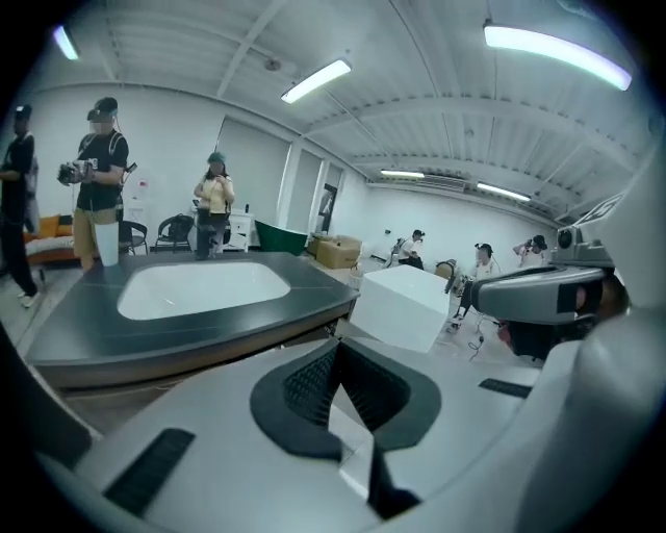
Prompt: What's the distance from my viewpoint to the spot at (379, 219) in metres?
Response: The camera depth at the spot at (379, 219) is 5.37 meters.

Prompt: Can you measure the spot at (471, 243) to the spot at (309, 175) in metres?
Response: A string stretched from the spot at (471, 243) to the spot at (309, 175) would measure 4.84 meters.

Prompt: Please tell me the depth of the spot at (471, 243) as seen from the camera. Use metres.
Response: The distance between the camera and the spot at (471, 243) comes out to 3.59 meters.

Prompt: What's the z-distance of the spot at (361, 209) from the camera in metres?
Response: The depth of the spot at (361, 209) is 5.82 meters.

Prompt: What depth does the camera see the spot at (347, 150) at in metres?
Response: Measured from the camera, the spot at (347, 150) is 3.72 meters away.

